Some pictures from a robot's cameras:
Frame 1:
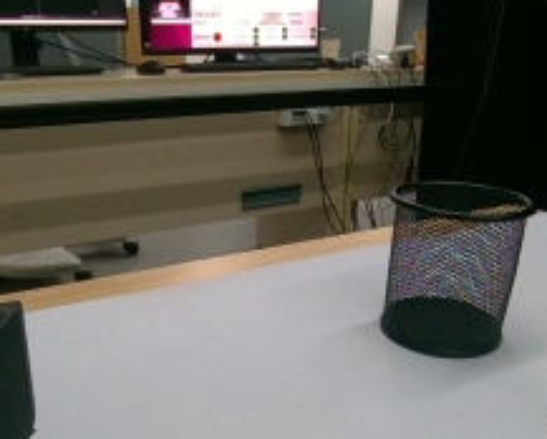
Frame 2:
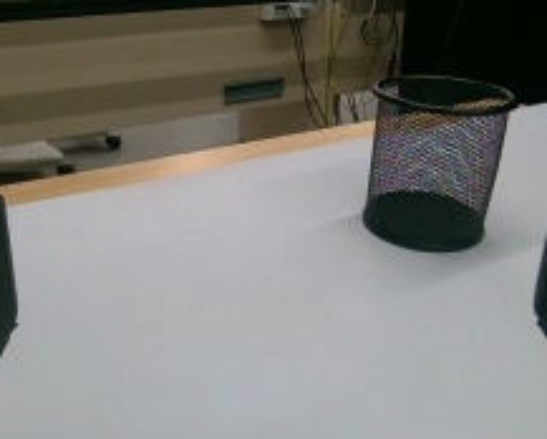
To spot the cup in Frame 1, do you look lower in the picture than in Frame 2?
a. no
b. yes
b.
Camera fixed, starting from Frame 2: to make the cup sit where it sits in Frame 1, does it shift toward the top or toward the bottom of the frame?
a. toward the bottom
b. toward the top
a.
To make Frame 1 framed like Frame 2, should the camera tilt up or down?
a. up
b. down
b.
